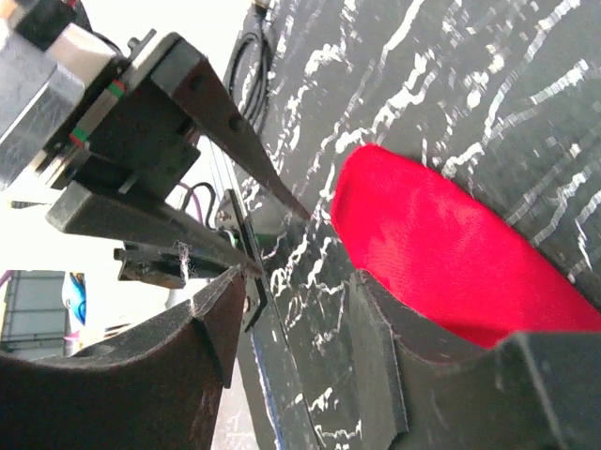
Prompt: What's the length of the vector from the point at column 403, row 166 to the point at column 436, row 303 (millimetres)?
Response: about 87 millimetres

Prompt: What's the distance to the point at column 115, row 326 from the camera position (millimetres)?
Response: about 798 millimetres

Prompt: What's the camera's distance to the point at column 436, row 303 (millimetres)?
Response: about 222 millimetres

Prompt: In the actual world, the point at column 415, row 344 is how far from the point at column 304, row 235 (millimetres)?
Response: about 318 millimetres

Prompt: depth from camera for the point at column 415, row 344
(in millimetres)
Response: about 76 millimetres

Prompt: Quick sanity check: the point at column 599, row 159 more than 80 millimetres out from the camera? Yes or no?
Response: yes

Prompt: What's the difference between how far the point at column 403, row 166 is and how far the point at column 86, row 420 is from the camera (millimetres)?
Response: about 203 millimetres

